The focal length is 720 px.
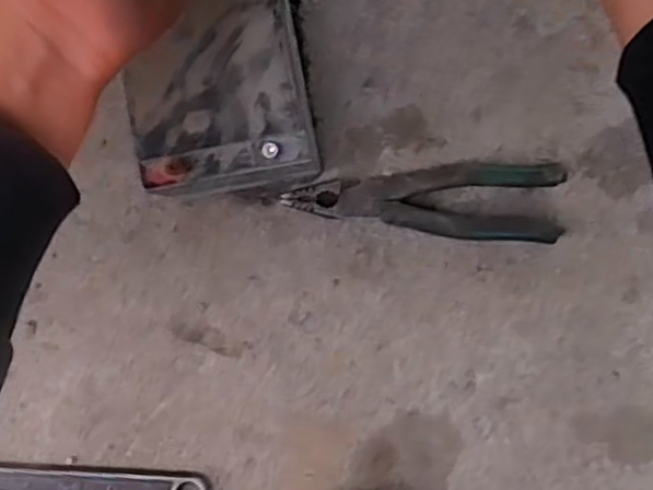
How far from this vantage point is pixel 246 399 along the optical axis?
0.507 metres

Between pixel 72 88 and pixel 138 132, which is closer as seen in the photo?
pixel 72 88

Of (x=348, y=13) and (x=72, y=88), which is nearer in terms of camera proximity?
(x=72, y=88)

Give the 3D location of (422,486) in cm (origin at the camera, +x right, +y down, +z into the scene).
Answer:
(6.7, 16.7, 49.8)

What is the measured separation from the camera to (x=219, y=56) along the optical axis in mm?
409

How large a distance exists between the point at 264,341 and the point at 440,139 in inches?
7.35

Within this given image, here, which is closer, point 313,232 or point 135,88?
point 135,88

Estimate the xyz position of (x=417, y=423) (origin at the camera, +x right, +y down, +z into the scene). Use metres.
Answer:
(0.063, 0.124, 0.500)

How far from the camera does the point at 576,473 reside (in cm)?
49.6

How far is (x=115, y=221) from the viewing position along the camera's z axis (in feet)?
1.674

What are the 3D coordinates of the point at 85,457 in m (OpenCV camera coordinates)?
(-0.164, 0.145, 0.505)

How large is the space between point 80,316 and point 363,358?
0.197 meters

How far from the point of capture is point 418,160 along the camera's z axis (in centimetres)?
50.3

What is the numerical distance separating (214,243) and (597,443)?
30.3cm

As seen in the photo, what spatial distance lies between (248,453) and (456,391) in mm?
151

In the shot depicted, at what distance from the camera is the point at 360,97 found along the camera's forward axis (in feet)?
1.655

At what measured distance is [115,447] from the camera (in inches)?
19.95

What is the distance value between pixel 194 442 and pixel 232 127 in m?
0.229

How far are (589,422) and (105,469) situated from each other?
33.7cm

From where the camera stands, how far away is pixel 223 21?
40.7 cm

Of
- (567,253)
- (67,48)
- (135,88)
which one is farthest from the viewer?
(567,253)

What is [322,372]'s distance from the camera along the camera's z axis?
1.653 feet

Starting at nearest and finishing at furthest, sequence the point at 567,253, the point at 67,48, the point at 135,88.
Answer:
the point at 67,48
the point at 135,88
the point at 567,253
